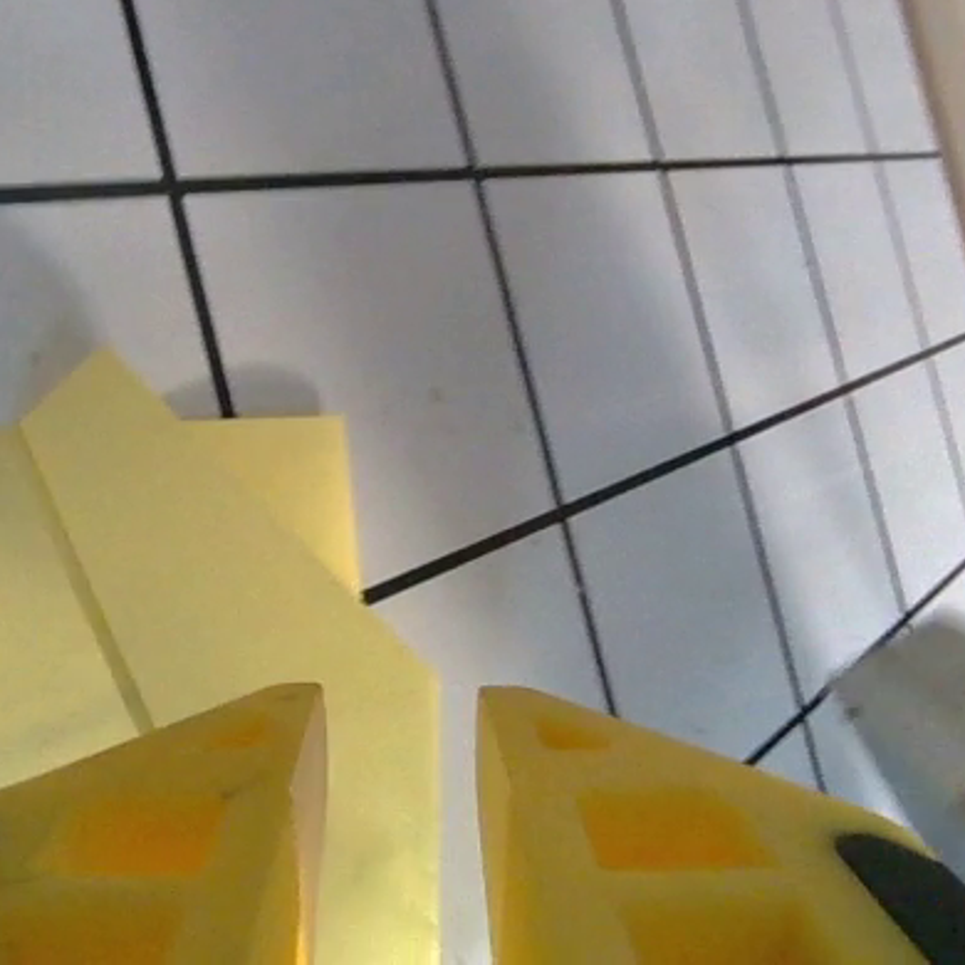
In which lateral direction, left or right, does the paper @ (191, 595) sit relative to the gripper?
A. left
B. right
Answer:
A
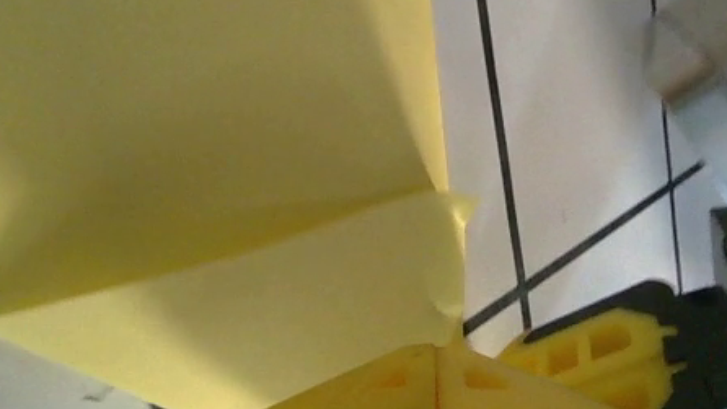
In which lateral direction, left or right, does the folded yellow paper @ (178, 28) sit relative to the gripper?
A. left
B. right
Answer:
A
